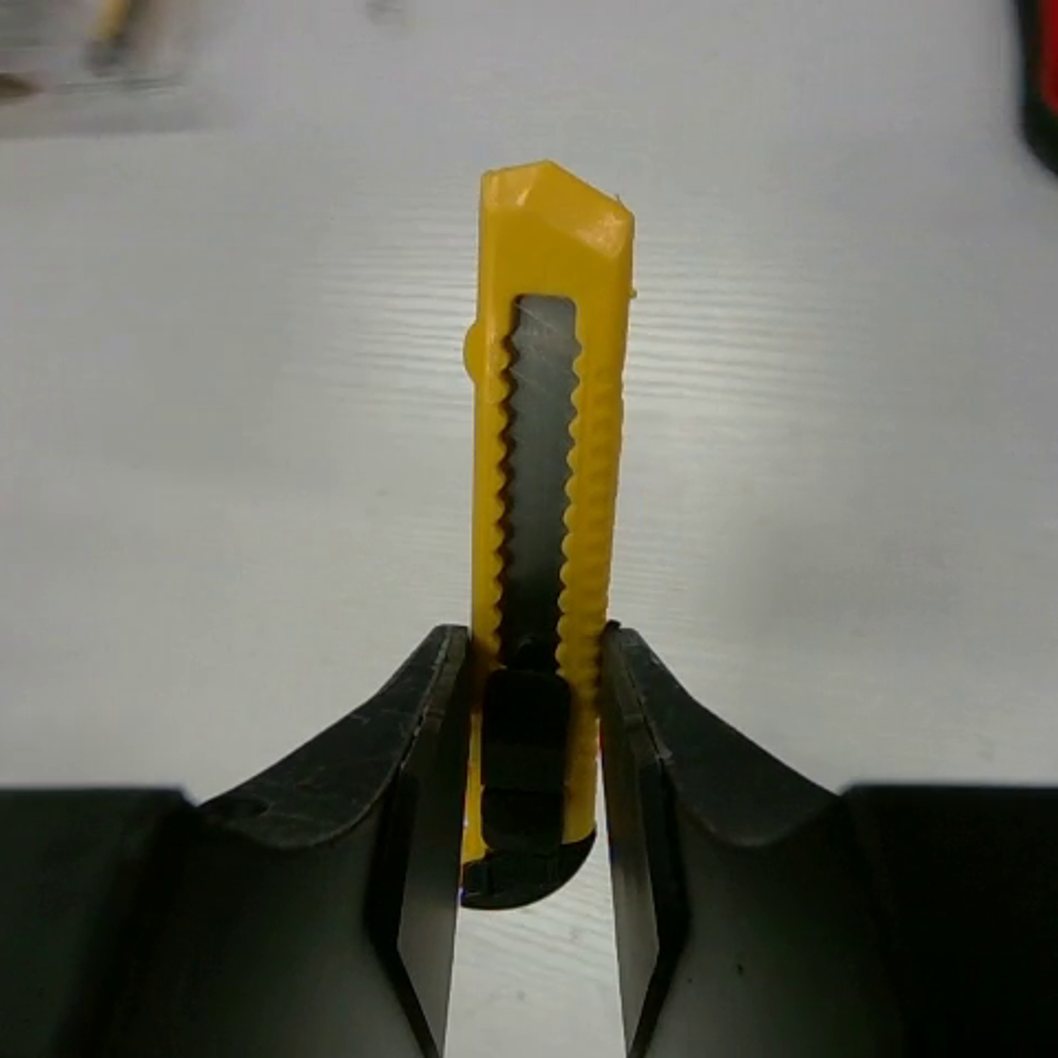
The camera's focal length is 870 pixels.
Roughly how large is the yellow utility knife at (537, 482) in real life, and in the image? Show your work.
Actual size ≈ 12.3 cm
Edge pixels: (508, 904), (559, 168)
Apparent size = √((559 - 508)² + (904 - 168)²) = 738 px
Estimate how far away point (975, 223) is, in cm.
23.0
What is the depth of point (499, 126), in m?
0.280
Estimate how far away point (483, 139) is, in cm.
28.2
